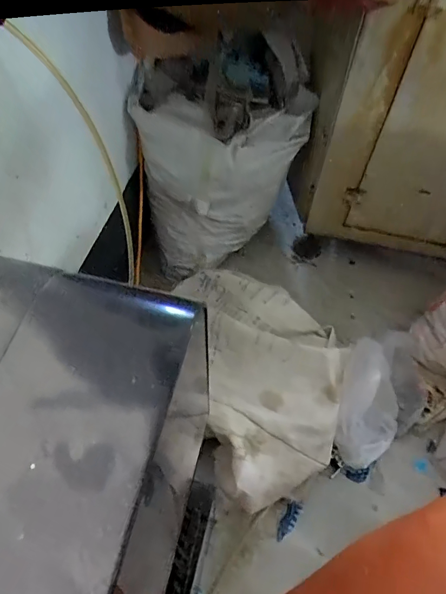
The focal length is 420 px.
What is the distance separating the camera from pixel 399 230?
1189 millimetres

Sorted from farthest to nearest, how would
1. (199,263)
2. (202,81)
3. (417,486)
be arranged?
(199,263)
(417,486)
(202,81)

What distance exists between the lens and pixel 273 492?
84.8cm

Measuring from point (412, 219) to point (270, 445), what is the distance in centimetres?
71.2

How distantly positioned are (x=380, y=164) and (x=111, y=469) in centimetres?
105.9

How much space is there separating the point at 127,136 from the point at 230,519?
937 millimetres

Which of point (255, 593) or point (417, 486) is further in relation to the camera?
point (417, 486)

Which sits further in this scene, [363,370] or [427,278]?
[427,278]

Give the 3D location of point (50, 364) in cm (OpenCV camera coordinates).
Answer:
(-4.4, 1.7, 10.7)

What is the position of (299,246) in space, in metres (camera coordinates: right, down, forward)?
(0.242, -0.158, 1.325)

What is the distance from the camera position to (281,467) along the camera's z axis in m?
0.863

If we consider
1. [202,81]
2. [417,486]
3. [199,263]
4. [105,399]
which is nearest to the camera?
[105,399]

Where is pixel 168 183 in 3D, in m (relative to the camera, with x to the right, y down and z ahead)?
(-0.134, -0.281, 1.034)

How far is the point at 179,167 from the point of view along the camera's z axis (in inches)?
38.02

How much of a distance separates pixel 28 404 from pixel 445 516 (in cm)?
23.0

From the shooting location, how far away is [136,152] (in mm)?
1064

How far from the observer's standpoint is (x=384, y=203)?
1.121 metres

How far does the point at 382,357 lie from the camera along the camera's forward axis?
96.2cm

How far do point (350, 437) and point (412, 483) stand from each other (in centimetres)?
22.3

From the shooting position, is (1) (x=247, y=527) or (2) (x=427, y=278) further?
(2) (x=427, y=278)

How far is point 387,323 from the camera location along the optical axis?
1.328 metres

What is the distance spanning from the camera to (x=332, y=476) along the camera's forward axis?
1023 millimetres

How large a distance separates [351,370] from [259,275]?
0.580m
